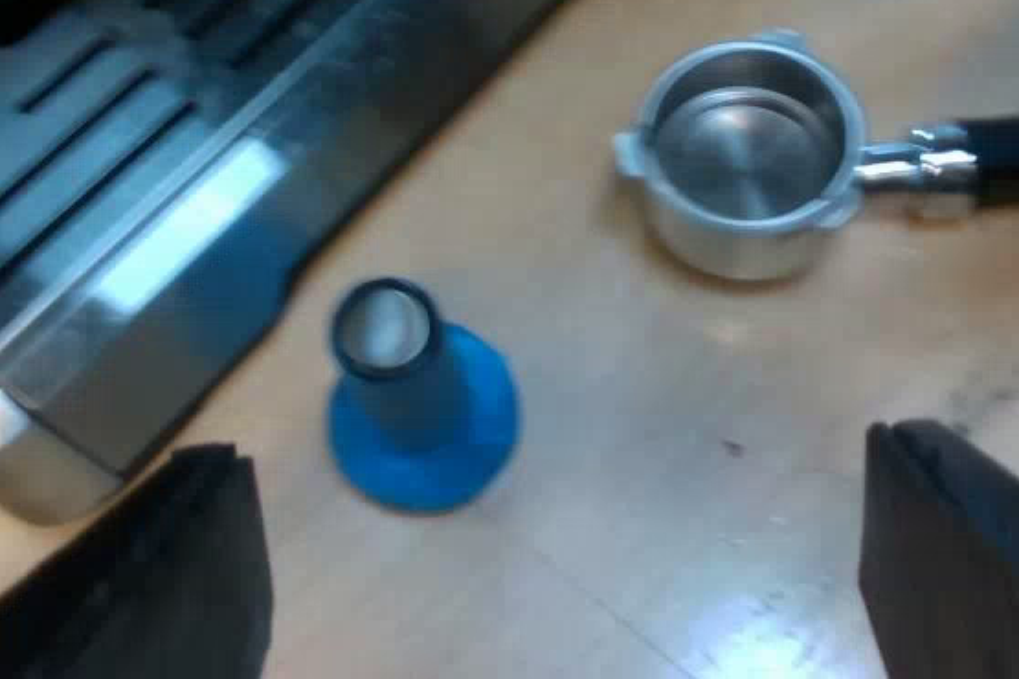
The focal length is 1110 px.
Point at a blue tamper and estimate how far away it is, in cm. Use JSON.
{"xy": [423, 417], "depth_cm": 25.6}
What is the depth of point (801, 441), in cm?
29.5
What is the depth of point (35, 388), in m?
0.25
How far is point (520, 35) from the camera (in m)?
0.35
